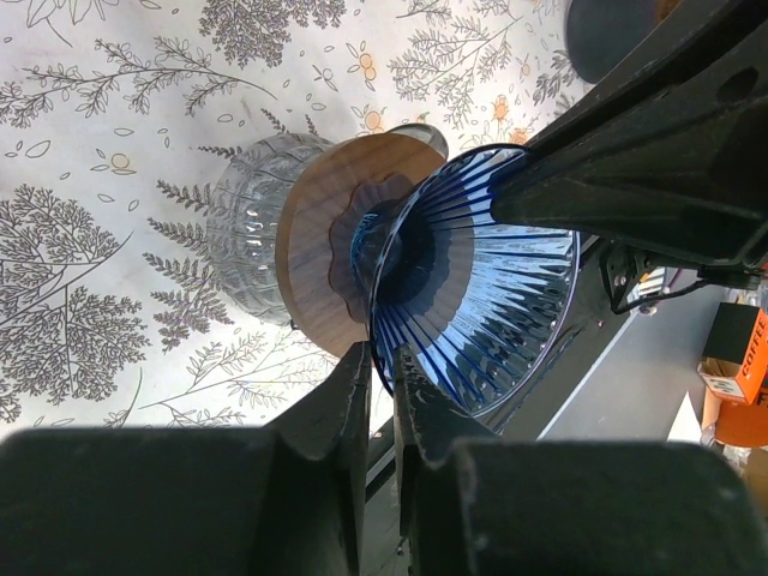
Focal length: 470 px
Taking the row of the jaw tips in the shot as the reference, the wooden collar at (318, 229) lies above it.
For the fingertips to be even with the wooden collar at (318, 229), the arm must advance 51 millimeters.
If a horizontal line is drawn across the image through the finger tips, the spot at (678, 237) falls above it.
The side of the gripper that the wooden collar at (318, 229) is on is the left.
